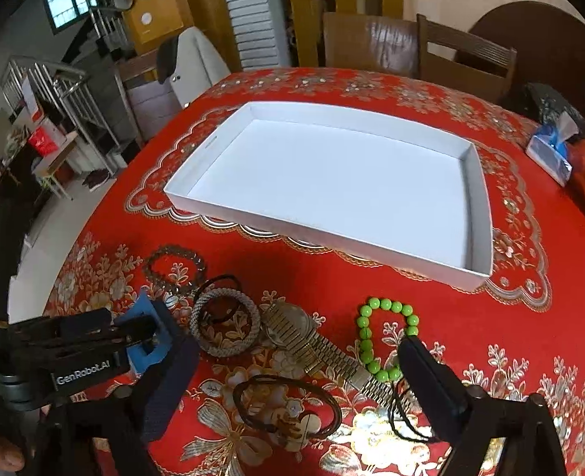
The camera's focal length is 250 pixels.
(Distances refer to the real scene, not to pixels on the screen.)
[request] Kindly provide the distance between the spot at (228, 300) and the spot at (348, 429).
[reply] They're about 143 mm apart.
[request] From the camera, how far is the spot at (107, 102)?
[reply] Looks like 1526 mm.
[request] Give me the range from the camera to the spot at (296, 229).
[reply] That's 215 mm.
